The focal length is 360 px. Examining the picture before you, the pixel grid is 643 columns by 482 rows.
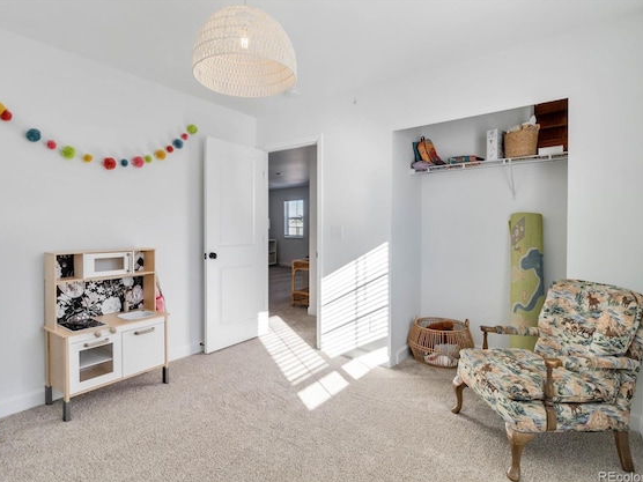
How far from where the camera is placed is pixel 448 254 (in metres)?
3.51

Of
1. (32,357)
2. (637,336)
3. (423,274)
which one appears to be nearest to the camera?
(637,336)

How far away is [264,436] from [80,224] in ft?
6.55

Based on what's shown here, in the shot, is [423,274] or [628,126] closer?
[628,126]

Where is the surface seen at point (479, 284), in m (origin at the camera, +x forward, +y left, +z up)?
(3.37, -1.43, -0.40)

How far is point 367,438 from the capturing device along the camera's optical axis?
2.11 m

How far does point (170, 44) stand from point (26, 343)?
7.48ft

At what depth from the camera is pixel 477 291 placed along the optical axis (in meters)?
3.39

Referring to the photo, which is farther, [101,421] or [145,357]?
[145,357]

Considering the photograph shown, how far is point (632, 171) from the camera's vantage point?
2246 mm

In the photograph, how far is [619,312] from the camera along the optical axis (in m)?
1.96

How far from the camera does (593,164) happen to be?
2350 millimetres

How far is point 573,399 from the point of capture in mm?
1856

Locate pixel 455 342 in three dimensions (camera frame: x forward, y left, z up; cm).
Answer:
(315, -113, -87)

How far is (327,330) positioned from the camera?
3.54 m

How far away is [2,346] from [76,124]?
1609 millimetres

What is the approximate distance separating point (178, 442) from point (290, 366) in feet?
4.11

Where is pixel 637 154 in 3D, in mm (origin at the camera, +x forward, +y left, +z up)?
(2227, -1854, 510)

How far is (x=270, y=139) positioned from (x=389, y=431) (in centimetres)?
299

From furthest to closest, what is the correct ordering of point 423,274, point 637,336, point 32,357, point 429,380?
1. point 423,274
2. point 429,380
3. point 32,357
4. point 637,336

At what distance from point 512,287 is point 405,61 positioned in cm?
198

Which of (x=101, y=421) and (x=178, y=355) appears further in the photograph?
(x=178, y=355)

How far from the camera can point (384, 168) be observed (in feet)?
10.4
